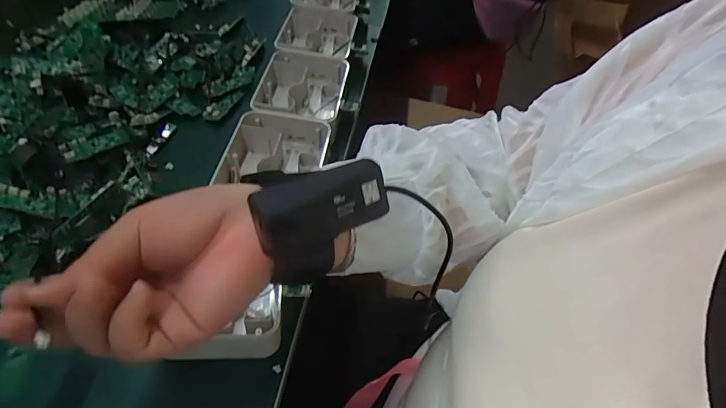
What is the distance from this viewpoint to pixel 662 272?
179mm

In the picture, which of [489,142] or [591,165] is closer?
[591,165]

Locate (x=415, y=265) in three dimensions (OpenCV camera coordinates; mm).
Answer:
(37, 42, 303)

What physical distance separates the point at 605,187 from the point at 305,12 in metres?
0.531

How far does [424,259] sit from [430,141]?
8.2 centimetres

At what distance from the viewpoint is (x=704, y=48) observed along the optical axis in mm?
197

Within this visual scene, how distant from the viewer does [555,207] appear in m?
0.250

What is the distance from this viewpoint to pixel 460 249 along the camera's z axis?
1.057ft

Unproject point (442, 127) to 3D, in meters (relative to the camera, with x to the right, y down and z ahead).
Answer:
(0.062, -0.060, 0.344)

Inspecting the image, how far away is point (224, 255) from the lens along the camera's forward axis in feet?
0.753

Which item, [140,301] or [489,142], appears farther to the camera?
[489,142]

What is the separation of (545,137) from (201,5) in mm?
615

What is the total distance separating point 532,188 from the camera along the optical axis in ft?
0.926

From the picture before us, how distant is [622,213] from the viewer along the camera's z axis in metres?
0.202

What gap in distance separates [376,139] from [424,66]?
99.1 centimetres

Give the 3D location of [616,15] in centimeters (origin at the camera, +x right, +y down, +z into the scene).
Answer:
(111.7, -83.0, 192.8)

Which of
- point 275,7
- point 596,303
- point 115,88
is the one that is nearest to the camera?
point 596,303

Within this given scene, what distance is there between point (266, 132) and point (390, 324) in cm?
25.4

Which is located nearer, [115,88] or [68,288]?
[68,288]

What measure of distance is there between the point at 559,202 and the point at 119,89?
0.484m

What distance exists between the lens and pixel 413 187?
0.949 feet

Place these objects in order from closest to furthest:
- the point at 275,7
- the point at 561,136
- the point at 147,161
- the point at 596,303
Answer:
the point at 596,303 < the point at 561,136 < the point at 147,161 < the point at 275,7

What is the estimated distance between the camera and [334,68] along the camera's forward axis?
1.849 feet
